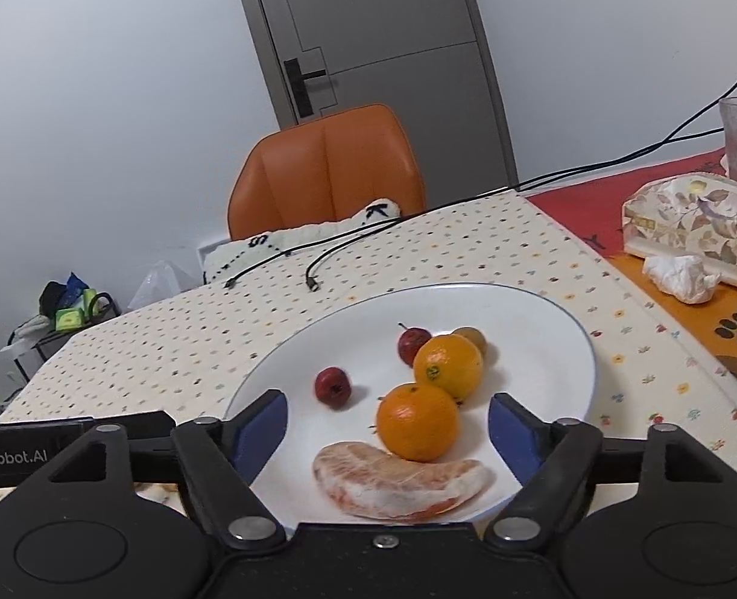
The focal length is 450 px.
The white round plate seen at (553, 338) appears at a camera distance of 0.24 m.
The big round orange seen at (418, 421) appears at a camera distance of 0.21 m.
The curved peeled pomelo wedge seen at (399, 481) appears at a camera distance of 0.19 m.
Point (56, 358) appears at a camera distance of 0.55 m.
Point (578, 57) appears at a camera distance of 1.01 m.
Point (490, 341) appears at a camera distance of 0.28 m.
